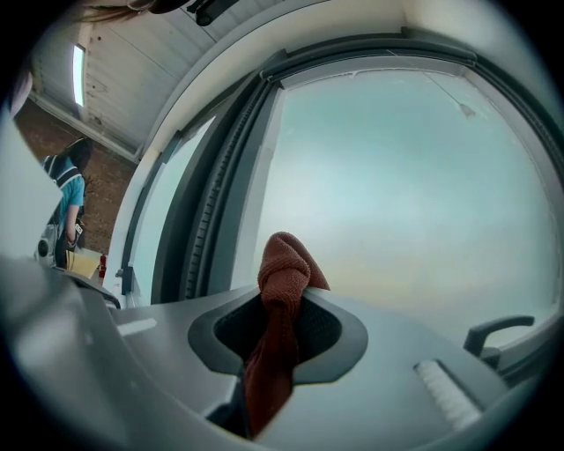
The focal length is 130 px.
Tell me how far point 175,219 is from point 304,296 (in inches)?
9.41

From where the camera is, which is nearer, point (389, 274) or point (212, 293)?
point (389, 274)

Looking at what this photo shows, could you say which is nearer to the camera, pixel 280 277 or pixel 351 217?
pixel 280 277

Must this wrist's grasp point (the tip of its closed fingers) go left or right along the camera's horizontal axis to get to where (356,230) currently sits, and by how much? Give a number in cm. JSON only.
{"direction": "right", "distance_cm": 10.9}

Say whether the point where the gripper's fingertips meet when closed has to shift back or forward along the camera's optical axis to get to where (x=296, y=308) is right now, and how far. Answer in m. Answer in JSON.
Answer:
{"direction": "back", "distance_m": 0.030}

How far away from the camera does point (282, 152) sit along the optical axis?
284 mm

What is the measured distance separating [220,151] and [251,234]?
0.194 metres

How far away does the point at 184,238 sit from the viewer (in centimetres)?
20.5

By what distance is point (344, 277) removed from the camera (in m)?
0.159

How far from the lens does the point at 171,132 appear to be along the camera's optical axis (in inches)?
54.26

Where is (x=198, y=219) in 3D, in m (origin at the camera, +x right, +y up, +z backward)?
(-0.143, 0.004, -0.207)

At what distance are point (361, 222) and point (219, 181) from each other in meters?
0.250

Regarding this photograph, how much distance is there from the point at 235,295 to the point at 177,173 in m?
0.985

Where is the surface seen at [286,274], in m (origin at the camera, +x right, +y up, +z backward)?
(0.003, -0.036, -0.087)

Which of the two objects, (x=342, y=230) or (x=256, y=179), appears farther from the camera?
(x=256, y=179)

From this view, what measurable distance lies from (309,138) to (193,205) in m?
0.274

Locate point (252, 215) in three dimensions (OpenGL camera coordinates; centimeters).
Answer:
(-6.0, 1.4, -26.6)

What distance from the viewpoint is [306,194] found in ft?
0.734

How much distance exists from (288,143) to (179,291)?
37.7cm

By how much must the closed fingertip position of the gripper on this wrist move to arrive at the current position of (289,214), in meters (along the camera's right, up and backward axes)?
(0.019, 0.066, -0.121)

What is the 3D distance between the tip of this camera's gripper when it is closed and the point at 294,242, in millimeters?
40

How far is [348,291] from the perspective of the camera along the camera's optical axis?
0.151 meters

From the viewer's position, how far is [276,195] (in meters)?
0.253

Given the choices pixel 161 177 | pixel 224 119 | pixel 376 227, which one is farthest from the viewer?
pixel 161 177

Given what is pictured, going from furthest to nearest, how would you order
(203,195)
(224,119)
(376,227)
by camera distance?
(224,119)
(203,195)
(376,227)

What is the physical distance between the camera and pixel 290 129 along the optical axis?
11.79 inches

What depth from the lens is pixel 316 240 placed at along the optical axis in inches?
7.56
